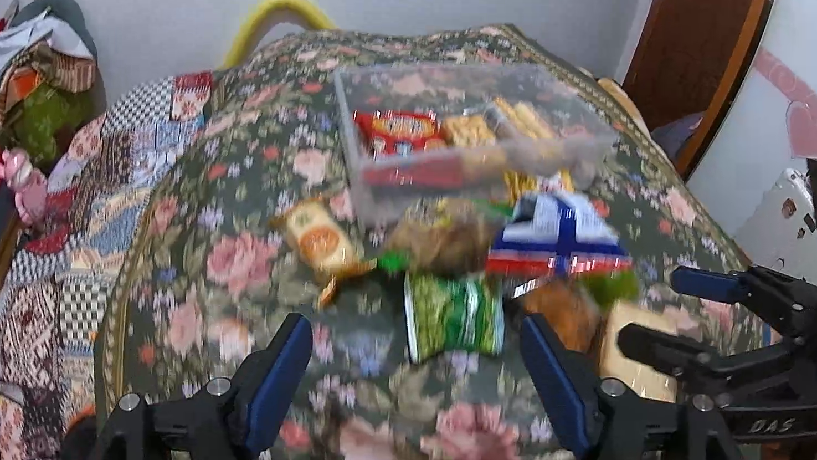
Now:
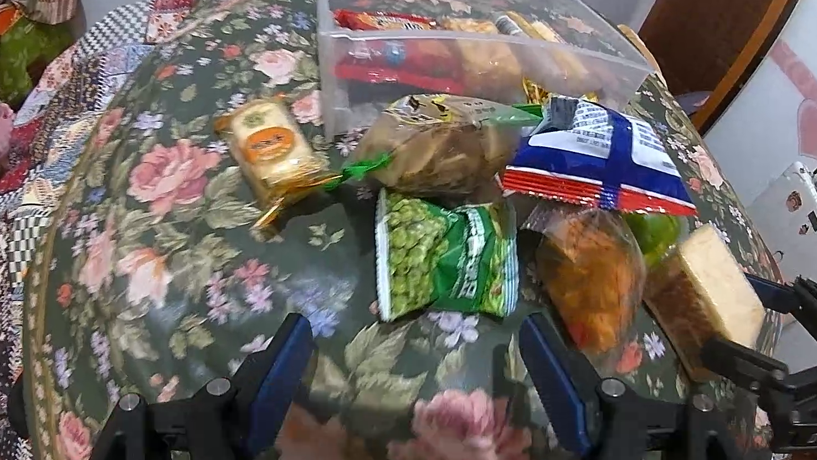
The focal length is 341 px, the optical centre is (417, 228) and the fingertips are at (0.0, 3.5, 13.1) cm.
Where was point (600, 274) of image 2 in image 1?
[558, 322]
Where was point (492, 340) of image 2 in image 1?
[488, 369]
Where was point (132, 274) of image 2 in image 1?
[221, 338]
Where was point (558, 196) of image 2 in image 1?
[525, 270]
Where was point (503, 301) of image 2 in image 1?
[494, 342]
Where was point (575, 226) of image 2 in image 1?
[539, 290]
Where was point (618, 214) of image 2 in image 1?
[569, 278]
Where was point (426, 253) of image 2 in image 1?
[439, 313]
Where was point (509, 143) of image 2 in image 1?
[491, 234]
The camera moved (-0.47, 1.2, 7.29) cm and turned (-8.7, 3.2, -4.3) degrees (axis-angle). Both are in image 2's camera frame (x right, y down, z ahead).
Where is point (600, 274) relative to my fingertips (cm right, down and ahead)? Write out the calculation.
Same point in image 1: (558, 322)
Lens distortion: too large to triangulate
Estimated depth ~ 12.5 cm
Right of the camera ~ 7.5 cm
Down from the camera ~ 1.9 cm
From the fingertips = (right, down, depth) - fingertips = (7.5, 1.9, 12.5) - (0.0, 3.5, 13.1) = (7.5, -1.6, -0.6) cm
Between the fingers? no
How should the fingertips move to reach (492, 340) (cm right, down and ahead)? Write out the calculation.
Same point in image 1: (488, 369)
Lens distortion: too large to triangulate
Estimated depth ~ 14.1 cm
Right of the camera ~ 3.3 cm
Down from the camera ~ 4.9 cm
From the fingertips = (right, down, depth) - fingertips = (3.3, 4.9, 14.1) - (0.0, 3.5, 13.1) = (3.3, 1.4, 1.0) cm
Between the fingers? maybe
